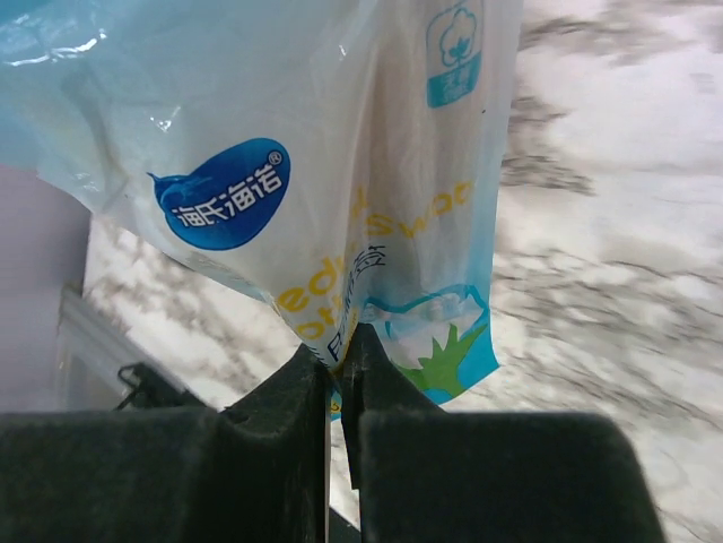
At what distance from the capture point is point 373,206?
11.1cm

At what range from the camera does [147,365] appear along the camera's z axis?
0.577 m

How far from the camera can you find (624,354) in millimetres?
299

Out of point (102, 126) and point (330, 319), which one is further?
point (330, 319)

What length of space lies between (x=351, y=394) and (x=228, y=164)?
0.048m

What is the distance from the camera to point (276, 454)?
4.6 cm

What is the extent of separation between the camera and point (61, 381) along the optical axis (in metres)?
0.709

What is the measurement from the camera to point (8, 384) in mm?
665

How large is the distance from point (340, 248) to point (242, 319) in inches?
15.92

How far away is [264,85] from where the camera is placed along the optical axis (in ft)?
0.231

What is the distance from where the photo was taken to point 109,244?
1.915ft

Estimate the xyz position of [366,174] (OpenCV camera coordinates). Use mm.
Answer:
(1, -22, 102)

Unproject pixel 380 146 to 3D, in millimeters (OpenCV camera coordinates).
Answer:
(4, -28, 97)

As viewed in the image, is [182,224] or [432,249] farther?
[432,249]

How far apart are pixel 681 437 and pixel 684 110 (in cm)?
20.8

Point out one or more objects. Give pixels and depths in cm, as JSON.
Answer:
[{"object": "desk", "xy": [610, 293], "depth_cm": 29.8}, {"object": "plastic packet", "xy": [339, 170], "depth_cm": 8.9}]

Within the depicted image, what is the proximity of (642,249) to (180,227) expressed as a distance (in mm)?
297
